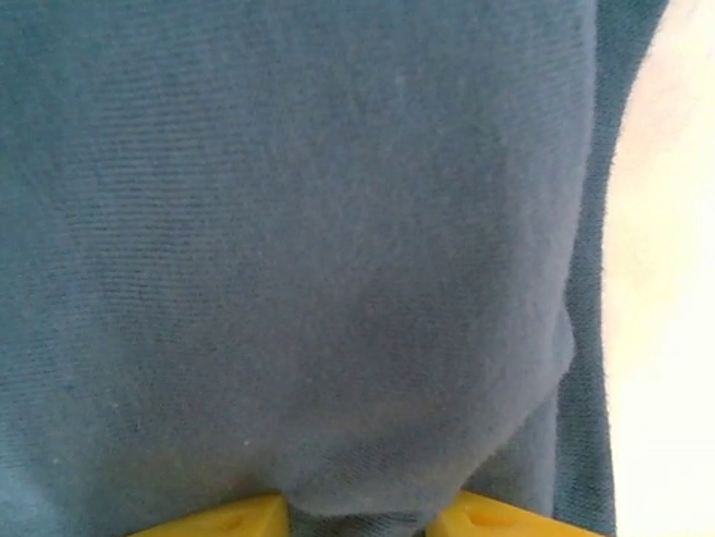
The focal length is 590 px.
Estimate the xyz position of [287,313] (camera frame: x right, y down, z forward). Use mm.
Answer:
(-8, 5, 67)

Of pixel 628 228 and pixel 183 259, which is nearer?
pixel 183 259

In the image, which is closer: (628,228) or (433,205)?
(433,205)

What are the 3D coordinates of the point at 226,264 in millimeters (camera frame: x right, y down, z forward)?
(-15, 0, 65)

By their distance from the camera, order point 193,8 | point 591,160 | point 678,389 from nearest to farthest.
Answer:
point 193,8
point 591,160
point 678,389

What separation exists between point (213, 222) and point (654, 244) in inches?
2.89

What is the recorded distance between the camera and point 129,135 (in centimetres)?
6.1

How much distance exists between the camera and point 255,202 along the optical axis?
0.06m

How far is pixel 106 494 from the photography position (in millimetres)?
76

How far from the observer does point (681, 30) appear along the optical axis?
0.292 feet

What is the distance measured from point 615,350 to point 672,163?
32 mm

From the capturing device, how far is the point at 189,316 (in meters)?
0.07

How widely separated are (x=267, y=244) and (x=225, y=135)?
1.2cm

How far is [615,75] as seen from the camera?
0.08m

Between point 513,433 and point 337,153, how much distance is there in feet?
0.15

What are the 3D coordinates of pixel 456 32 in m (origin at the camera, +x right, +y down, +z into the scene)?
(0.010, -0.023, 0.058)

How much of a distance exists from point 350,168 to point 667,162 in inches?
2.36

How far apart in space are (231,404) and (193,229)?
0.02 m

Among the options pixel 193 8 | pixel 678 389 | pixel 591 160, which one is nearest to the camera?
pixel 193 8

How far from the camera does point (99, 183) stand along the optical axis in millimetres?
63

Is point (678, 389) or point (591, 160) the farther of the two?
point (678, 389)

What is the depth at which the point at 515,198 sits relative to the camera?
0.209 ft

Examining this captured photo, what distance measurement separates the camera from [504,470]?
8.2 cm
